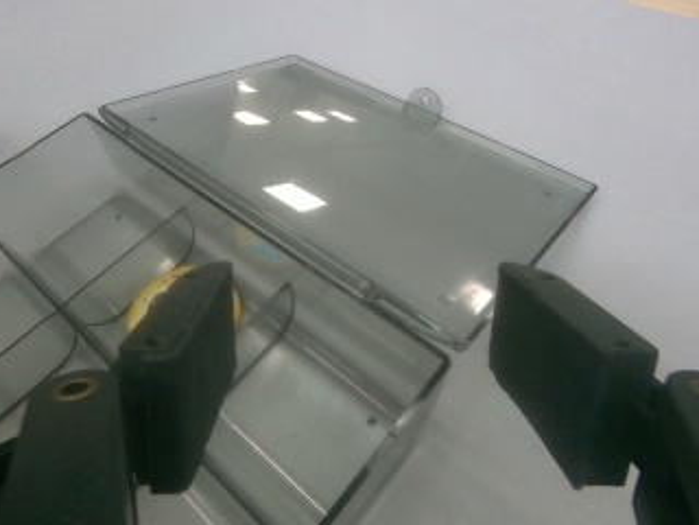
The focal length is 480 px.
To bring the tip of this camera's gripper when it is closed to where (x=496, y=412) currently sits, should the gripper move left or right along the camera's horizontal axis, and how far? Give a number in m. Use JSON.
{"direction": "right", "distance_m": 0.047}

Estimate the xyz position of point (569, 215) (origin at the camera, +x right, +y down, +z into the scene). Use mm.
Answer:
(94, -20, 210)

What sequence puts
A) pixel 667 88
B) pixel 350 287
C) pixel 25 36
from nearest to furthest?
pixel 350 287
pixel 667 88
pixel 25 36

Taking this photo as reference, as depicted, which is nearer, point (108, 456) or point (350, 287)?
point (108, 456)

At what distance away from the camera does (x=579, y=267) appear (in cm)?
19.5

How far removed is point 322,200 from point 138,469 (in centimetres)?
16.6

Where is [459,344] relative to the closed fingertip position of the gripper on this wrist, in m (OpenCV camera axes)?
(0.029, 0.017, 0.023)

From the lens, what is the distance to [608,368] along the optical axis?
0.07 m

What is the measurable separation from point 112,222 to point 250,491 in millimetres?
140

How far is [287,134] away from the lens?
24.8cm

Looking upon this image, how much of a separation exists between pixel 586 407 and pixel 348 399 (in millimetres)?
105

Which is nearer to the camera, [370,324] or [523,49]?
[370,324]

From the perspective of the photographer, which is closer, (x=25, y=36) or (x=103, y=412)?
(x=103, y=412)

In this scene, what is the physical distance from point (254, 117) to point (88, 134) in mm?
88

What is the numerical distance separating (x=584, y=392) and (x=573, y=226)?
0.15 metres

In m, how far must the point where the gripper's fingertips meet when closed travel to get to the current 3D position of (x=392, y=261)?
0.09

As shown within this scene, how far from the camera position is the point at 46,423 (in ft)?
0.18

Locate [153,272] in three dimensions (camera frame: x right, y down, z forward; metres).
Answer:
(-0.085, 0.004, 0.201)

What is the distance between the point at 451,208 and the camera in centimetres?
21.5

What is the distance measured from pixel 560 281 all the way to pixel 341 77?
0.718 ft

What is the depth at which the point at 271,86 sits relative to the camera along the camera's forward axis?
0.895 ft

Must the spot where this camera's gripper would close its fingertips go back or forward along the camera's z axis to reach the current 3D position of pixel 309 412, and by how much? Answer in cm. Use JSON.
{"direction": "forward", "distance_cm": 5.2}

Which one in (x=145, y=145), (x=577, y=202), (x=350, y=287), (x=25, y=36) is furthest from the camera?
(x=25, y=36)

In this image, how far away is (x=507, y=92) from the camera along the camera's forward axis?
0.26m

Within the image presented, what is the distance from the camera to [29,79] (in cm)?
29.2

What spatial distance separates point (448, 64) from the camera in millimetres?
277

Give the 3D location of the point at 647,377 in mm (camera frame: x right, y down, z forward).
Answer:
(42, 16, 69)
